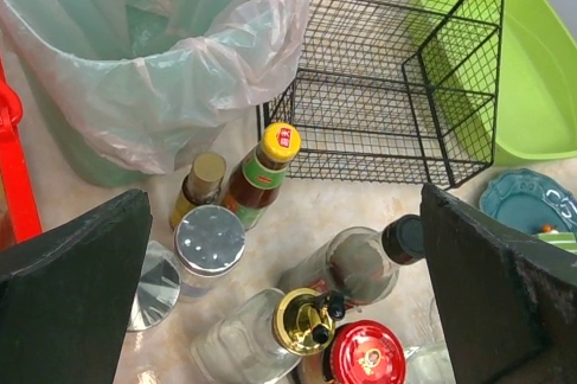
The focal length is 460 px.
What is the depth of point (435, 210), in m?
0.132
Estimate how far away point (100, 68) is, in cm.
29.3
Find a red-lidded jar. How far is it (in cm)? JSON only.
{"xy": [359, 370], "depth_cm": 37.3}
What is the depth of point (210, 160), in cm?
40.4
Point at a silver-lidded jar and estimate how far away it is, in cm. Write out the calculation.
Position in the image: (209, 236)
Edges: (205, 206), (214, 282)
Span in pixels = √((214 − 205)² + (282 − 206)²) = 77 px
Physical span ≈ 6.1 cm
Distance = focal length × physical span ÷ span in pixels = 460 × 6.1 ÷ 77 = 36.4 cm
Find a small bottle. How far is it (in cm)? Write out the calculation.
Position in the image: (256, 179)
Edges: (244, 158), (280, 186)
Span in pixels = √((280 − 244)² + (186 − 158)²) = 46 px
Physical span ≈ 4.3 cm
Distance = focal length × physical span ÷ span in pixels = 460 × 4.3 ÷ 46 = 43.0 cm
